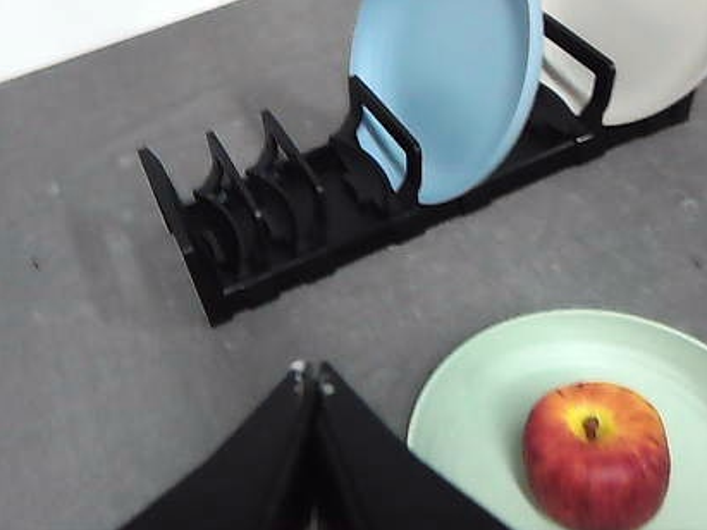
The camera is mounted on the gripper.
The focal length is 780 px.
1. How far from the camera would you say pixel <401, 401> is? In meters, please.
Roughly 0.485 meters.
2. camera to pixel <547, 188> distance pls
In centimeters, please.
It's roughly 58.7 centimeters from the lens.
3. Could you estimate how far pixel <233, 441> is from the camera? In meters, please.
Roughly 0.102 meters.
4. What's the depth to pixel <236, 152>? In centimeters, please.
65.6 centimeters from the camera.
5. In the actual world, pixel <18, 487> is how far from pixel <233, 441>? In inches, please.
Straight line: 17.0 inches.
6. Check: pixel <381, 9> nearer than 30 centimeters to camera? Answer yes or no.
no
